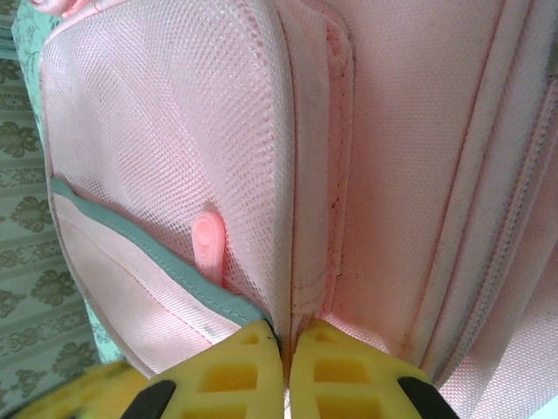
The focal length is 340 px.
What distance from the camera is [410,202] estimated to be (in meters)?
0.090

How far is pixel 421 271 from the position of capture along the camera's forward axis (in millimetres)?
90

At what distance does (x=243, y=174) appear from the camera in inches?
3.44

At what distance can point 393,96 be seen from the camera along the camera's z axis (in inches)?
3.48

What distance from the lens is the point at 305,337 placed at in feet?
0.262

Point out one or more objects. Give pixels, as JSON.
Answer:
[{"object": "mesh pocket", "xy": [166, 132]}]

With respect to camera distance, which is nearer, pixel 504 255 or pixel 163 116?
pixel 504 255

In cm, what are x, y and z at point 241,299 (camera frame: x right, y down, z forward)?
(-1.2, 2.6, 9.7)

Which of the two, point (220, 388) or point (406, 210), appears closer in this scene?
point (220, 388)

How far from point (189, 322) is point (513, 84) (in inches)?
4.59

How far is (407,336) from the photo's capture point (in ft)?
0.309

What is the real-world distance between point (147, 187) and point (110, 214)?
0.037 meters

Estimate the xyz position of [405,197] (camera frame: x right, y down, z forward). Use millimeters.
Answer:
(33, -3, 90)

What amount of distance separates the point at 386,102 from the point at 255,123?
0.036 meters

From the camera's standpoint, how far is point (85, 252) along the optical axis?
0.181 meters

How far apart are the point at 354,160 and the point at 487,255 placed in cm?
4.2

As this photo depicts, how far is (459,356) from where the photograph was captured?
0.291 ft

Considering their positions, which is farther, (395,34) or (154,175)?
(154,175)
